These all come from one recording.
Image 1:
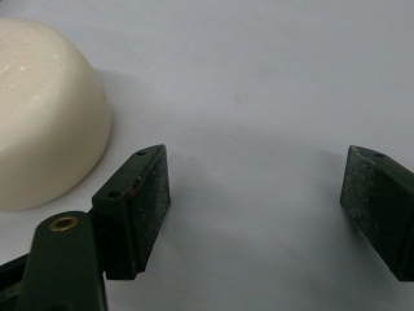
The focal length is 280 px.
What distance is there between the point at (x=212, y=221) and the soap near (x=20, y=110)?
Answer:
about 6.9 cm
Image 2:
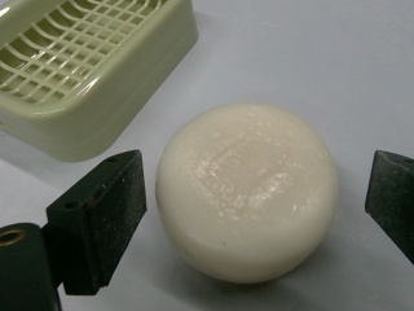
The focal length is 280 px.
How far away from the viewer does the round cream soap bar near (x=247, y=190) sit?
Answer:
about 9.1 cm
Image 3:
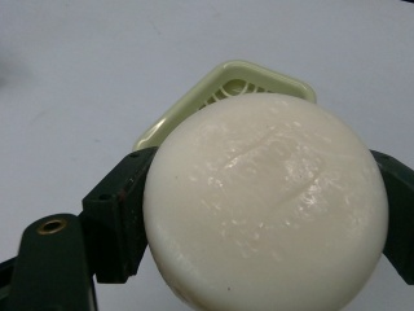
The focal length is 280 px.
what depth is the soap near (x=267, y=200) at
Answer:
about 6.7 cm
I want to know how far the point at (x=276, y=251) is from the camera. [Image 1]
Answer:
about 9.6 cm
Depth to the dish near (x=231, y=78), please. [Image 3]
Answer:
about 22.6 cm
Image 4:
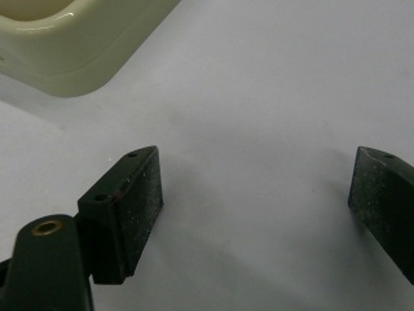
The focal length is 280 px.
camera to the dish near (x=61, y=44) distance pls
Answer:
about 11.3 cm
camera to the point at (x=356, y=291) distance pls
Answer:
about 8.6 cm
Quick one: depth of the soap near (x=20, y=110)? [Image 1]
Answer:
about 8.6 cm
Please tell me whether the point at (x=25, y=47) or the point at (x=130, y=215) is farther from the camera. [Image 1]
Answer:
the point at (x=25, y=47)
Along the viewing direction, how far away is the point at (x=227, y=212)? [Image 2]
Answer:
about 8.8 cm
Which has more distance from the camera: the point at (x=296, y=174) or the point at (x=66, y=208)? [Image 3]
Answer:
the point at (x=66, y=208)
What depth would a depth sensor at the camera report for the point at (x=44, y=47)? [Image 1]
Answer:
about 9.7 cm
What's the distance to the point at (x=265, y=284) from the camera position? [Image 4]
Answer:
about 9.0 cm
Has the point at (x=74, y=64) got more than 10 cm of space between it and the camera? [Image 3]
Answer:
yep
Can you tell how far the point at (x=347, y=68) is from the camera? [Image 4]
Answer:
about 13.1 cm
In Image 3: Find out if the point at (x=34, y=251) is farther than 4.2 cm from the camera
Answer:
yep
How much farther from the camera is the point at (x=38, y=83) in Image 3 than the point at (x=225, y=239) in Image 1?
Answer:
19.7 cm
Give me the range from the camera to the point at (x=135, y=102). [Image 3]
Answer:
about 25.9 cm
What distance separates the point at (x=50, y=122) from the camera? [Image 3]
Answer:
about 25.9 cm
